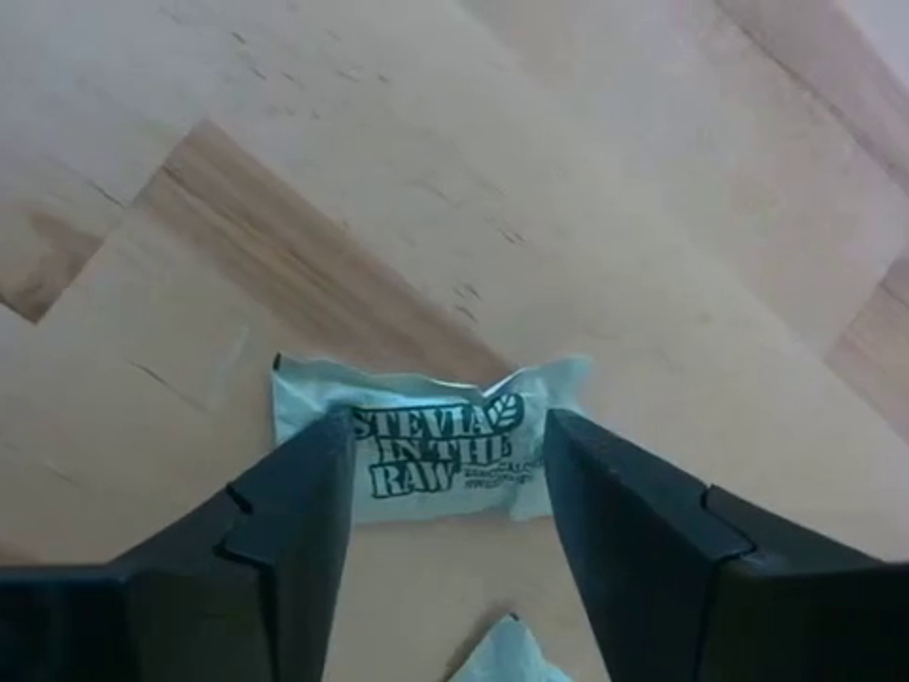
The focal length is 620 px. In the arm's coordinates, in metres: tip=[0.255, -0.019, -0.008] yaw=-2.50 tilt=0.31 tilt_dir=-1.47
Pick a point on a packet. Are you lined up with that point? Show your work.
Packet: pixel (368, 427)
Where the gripper would land: (459, 441)
Offset right in the image: about -0.017 m
Offset up in the image: about 0.003 m
Image right, in the arm's axes = (cos(yaw), sin(yaw)) = (cos(-2.50), sin(-2.50)) = (-0.801, -0.598)
Image up, in the arm's axes = (-sin(yaw), cos(yaw)) = (0.598, -0.801)
Move = offset right * image right + offset up * image up = -0.017 * (-0.801, -0.598) + 0.003 * (0.598, -0.801) = (0.015, 0.008) m
Goal = tip + move = (0.255, -0.019) + (0.015, 0.008) = (0.270, -0.011) m
Length of the move = sqrt(0.015^2 + 0.008^2) = 0.017 m
Lined up (within 0.02 m)? 0.017 < 0.02, so yes
